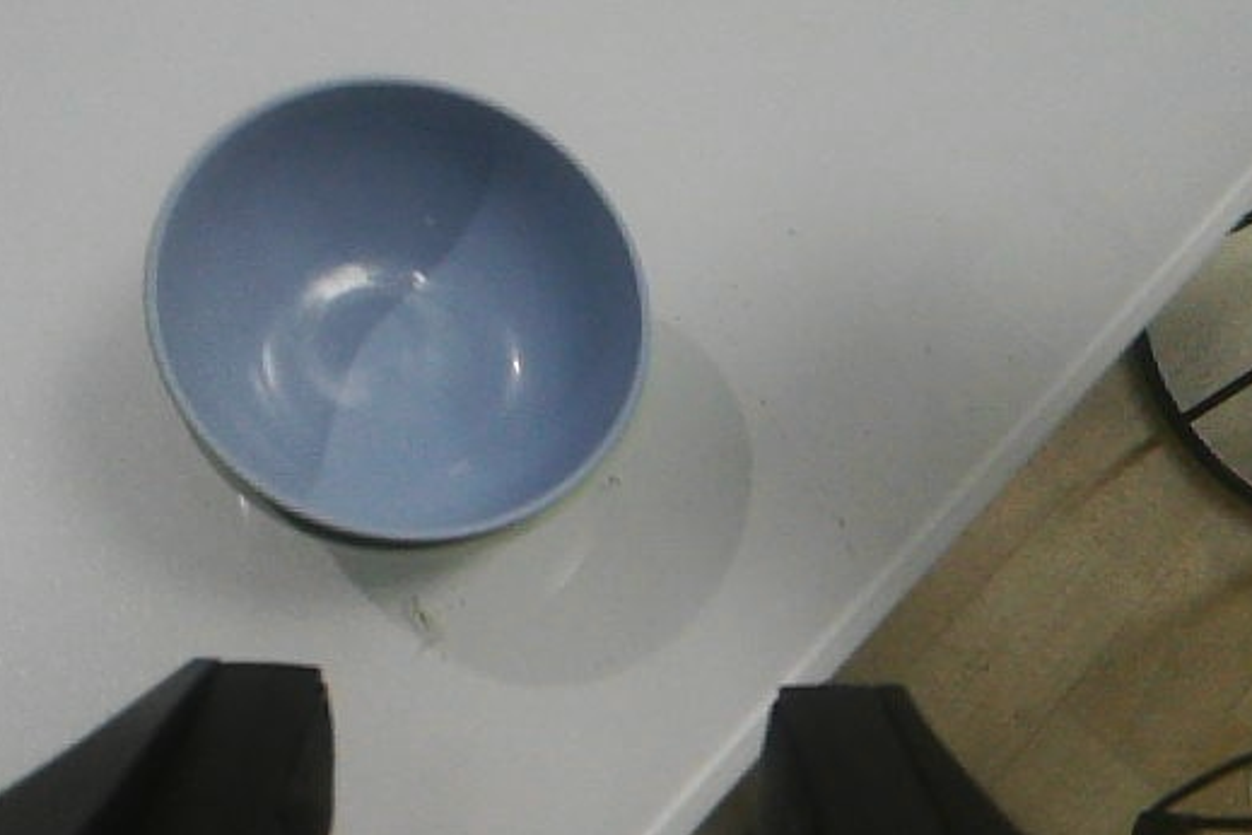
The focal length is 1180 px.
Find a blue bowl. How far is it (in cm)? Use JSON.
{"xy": [396, 293], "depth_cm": 37.5}
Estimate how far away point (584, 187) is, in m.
0.344
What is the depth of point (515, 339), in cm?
37.7
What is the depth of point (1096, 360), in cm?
41.6
